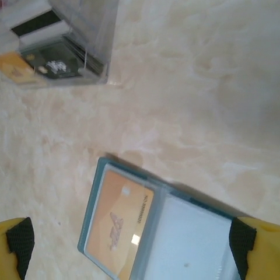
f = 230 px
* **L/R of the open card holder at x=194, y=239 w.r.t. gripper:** right
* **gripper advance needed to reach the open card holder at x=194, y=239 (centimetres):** 4.8
